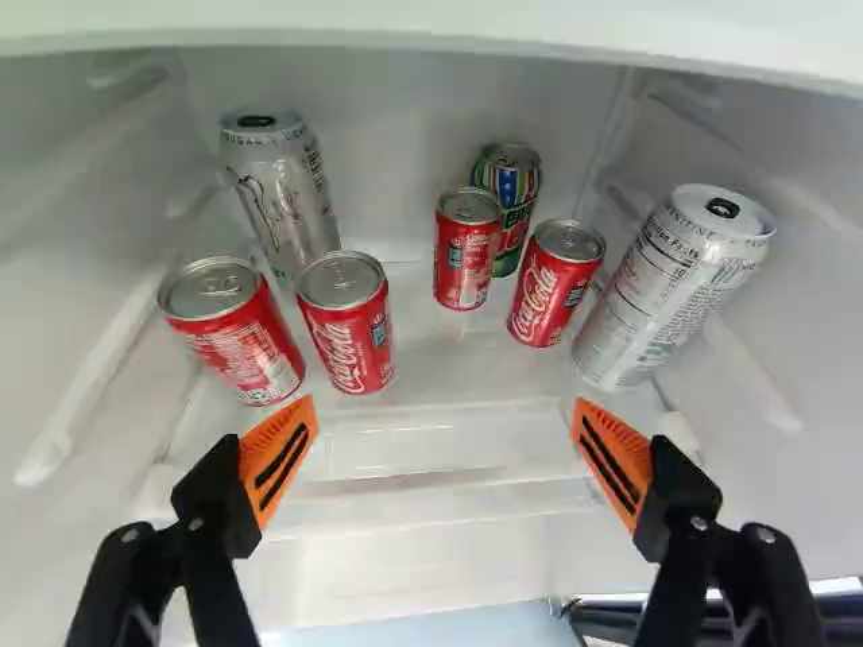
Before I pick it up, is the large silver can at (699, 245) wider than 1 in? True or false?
True.

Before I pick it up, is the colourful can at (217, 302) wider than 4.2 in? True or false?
False.

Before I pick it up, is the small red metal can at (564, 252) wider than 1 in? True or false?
True.

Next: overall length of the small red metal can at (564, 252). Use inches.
4.3 in.

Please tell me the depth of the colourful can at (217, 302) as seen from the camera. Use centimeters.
18.4 cm.

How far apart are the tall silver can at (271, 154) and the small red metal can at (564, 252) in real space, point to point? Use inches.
8.2 in.

